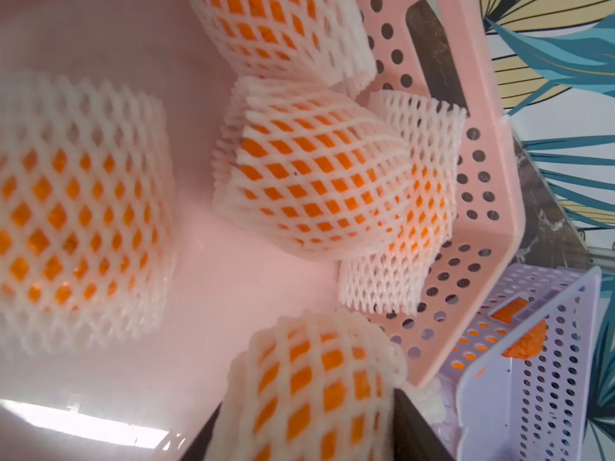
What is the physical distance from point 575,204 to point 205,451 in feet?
1.99

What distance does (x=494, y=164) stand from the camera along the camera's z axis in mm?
185

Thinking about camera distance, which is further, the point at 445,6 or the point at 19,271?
the point at 445,6

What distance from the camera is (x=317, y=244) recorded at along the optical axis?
0.14 metres

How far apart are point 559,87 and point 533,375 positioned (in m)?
0.34

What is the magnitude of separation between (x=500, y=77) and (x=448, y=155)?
21.5 centimetres

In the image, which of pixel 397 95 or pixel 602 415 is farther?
pixel 602 415

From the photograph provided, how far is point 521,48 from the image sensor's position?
0.28 metres

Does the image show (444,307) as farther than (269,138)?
Yes

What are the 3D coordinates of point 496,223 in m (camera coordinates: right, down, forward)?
(0.137, -0.004, 0.203)

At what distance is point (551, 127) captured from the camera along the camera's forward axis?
13.42 inches

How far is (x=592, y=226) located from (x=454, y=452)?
1.694 feet

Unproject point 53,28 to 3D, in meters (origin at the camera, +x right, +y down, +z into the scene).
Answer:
(-0.109, -0.082, 0.128)

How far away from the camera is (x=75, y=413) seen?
14.9 centimetres

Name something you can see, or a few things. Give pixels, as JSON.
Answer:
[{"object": "netted orange", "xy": [305, 360]}]

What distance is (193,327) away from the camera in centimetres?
17.3

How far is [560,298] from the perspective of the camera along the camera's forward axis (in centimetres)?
25.0

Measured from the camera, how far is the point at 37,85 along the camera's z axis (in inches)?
3.83
